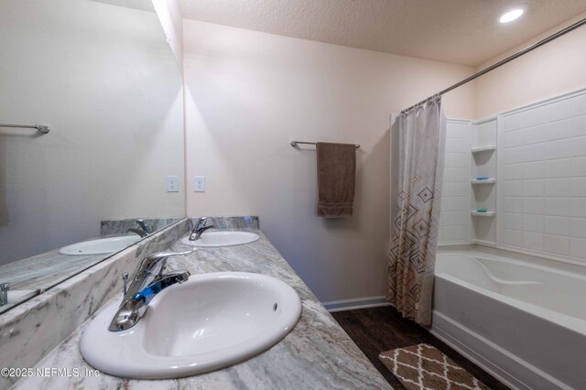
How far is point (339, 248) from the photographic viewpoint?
5.92 ft

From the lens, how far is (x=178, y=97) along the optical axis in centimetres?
142

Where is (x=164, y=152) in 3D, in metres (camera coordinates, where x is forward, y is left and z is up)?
(1.17, 0.72, 0.24)

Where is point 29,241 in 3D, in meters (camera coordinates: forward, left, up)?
(0.42, 0.53, -0.09)

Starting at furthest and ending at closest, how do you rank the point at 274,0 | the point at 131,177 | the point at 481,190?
the point at 481,190
the point at 274,0
the point at 131,177

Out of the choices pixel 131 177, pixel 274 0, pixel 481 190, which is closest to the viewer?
pixel 131 177

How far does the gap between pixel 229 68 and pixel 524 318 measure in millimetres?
2344

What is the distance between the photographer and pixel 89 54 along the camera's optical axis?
0.54 meters

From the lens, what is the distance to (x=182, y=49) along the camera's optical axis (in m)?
1.52

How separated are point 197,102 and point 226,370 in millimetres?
1668

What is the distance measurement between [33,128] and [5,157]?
7 cm

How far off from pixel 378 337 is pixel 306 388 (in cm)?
153

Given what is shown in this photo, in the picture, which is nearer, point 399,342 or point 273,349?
point 273,349

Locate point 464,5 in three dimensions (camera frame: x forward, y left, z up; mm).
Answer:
(1414, -1158, 1276)

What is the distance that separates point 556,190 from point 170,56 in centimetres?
281

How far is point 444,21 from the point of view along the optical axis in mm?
1543

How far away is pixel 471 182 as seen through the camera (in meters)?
2.05

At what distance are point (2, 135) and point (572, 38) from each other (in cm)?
295

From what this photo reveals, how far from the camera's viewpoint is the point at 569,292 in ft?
4.60

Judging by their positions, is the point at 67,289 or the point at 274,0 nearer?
the point at 67,289

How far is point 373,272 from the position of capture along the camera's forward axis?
1881 mm

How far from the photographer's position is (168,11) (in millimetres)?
1209

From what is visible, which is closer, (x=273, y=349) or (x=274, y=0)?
(x=273, y=349)
